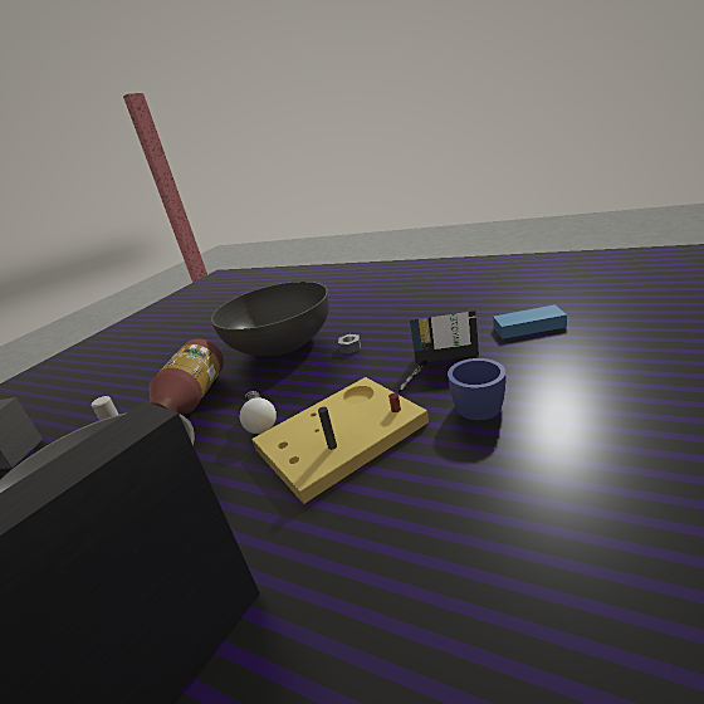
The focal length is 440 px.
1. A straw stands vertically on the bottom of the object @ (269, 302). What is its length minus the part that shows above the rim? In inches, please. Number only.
2.3
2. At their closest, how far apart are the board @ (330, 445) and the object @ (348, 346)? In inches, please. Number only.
3.4
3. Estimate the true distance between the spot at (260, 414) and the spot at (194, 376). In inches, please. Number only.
4.5
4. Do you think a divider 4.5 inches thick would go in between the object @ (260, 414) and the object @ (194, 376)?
No.
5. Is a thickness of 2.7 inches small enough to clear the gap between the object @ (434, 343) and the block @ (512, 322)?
No.
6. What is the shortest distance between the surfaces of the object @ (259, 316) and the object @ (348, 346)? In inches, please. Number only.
1.1
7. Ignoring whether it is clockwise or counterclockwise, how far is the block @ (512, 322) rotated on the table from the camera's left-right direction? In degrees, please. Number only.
2
